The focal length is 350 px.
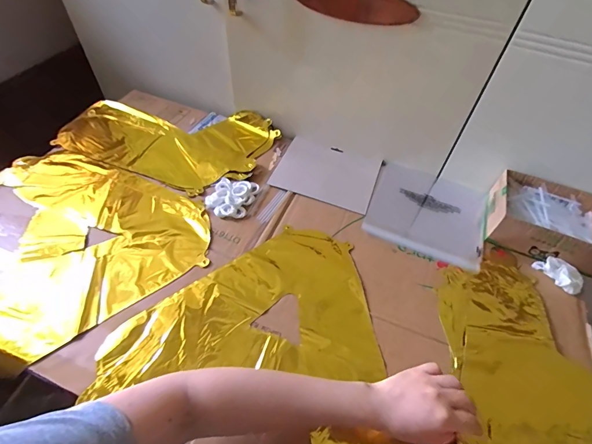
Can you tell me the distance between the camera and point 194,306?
50.2 cm

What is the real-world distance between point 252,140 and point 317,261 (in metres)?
0.328

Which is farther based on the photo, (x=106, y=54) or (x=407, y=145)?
(x=106, y=54)

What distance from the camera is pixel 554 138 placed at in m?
0.585

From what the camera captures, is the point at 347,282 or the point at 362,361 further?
the point at 347,282

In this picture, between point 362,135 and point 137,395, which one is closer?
point 137,395

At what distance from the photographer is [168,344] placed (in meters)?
0.467

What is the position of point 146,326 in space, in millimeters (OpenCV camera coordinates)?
(-209, 147, 485)

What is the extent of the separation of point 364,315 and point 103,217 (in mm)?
458

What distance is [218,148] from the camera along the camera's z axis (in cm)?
71.2

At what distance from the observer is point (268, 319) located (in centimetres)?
49.7

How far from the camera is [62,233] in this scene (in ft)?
1.853

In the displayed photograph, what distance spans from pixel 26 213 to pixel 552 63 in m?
0.884

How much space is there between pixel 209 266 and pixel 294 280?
134 millimetres

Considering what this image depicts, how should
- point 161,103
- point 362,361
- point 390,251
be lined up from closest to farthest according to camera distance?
point 362,361, point 390,251, point 161,103

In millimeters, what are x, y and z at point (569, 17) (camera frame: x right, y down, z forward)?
(431, -323, 546)

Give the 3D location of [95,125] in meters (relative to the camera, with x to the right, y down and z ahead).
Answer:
(-0.442, -0.212, 0.761)

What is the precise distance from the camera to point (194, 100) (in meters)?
1.039

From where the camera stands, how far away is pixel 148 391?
12.82 inches

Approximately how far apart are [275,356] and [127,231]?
322 millimetres

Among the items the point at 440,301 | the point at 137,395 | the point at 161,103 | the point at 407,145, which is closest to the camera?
the point at 137,395

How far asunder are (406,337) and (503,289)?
187 millimetres

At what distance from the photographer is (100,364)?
450 mm
